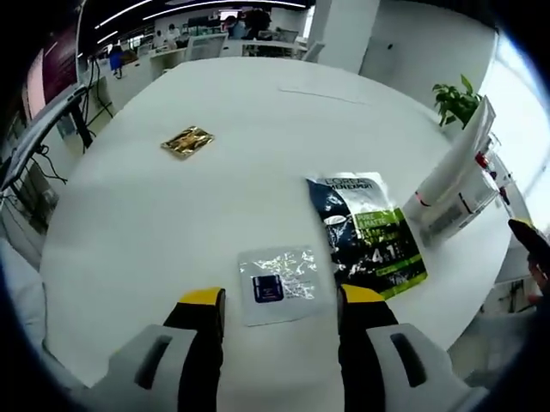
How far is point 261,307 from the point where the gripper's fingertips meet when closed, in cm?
3.3

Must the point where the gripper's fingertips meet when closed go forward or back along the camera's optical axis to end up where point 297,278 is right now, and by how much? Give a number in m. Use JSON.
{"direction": "forward", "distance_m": 0.020}

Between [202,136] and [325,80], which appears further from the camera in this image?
[325,80]

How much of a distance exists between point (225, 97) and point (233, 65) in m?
0.394

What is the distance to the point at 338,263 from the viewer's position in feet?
0.498

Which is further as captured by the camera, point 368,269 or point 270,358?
point 368,269

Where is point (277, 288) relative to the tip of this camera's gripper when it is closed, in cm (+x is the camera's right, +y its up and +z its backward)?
(0.1, -1.8, -1.3)

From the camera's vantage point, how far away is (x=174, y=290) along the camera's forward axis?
0.123 meters

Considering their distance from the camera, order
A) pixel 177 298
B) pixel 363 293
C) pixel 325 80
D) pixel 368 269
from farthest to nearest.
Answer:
pixel 325 80 > pixel 368 269 > pixel 177 298 > pixel 363 293

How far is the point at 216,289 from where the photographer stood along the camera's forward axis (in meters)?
0.098

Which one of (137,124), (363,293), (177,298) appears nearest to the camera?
(363,293)

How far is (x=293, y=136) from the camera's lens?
261 mm

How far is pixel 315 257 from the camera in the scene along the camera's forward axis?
15.7cm

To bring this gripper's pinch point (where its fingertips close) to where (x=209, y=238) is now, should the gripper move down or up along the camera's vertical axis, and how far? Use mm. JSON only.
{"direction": "up", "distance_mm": 20}

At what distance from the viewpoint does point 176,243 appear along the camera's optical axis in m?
0.147

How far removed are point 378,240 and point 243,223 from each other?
13.9 centimetres

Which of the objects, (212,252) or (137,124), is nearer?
(212,252)

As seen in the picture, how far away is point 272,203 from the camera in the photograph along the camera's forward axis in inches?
7.29

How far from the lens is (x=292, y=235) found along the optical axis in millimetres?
168

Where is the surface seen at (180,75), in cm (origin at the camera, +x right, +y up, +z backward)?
(-36.7, 48.4, -46.9)

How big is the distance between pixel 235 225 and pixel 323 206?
0.300ft

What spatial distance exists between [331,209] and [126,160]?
0.297 metres

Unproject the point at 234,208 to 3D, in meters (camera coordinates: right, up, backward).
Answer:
(-0.044, -0.003, -0.177)

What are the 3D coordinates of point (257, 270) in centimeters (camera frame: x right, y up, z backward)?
(-1.8, -5.5, -14.5)

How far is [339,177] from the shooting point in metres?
0.219

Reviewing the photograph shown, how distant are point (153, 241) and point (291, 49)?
302.4cm

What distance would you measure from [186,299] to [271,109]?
328mm
